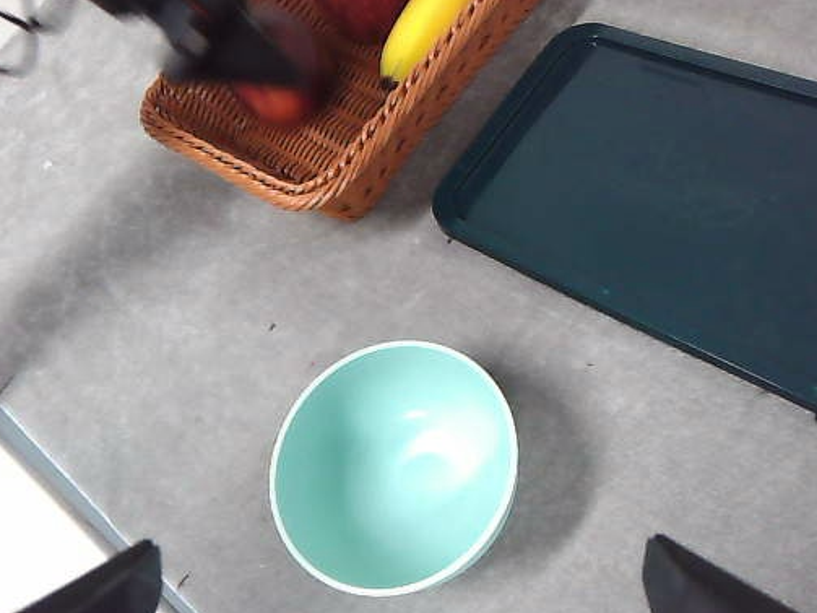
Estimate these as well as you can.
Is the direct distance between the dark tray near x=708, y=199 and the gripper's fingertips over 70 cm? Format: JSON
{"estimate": false}

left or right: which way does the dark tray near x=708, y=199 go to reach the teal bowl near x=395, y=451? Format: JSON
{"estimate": "left"}

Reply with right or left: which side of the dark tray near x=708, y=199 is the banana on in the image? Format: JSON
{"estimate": "left"}

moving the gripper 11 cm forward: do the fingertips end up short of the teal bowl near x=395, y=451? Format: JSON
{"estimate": true}

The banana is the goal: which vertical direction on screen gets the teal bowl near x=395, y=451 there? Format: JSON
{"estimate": "up"}

